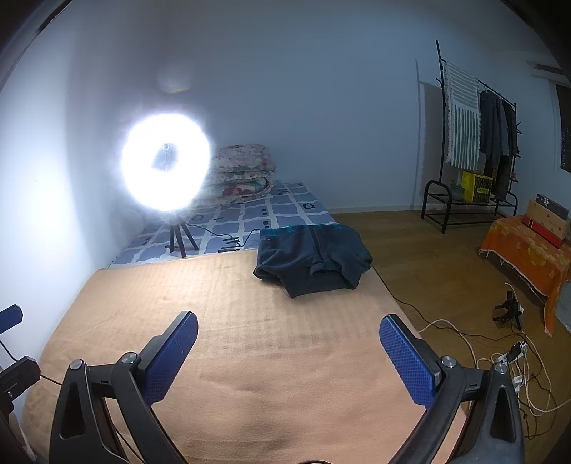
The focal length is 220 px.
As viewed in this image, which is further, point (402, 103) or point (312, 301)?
point (402, 103)

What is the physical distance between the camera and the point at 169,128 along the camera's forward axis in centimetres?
63.9

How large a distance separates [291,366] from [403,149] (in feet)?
7.658

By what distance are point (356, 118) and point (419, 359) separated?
7.089 feet

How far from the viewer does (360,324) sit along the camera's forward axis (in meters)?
0.447

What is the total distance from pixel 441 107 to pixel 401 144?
79.7 centimetres

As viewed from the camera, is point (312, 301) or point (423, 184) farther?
point (423, 184)

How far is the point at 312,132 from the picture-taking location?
1833 millimetres

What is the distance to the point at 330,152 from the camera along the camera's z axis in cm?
193.3

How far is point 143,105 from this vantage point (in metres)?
1.073

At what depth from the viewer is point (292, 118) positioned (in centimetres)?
175.5

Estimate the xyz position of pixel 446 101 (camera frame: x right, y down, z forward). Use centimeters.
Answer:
(151.2, -126.5, 139.7)

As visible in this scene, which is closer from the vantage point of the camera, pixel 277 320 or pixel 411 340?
pixel 411 340

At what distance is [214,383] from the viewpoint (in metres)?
0.326

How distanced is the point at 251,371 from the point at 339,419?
0.613ft

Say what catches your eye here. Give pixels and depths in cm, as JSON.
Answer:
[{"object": "blanket", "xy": [249, 357], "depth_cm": 38.5}, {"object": "dark garment", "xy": [312, 258], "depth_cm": 56.5}]

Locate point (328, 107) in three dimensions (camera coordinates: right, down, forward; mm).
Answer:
(387, -1126, 1747)

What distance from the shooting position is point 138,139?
0.579m
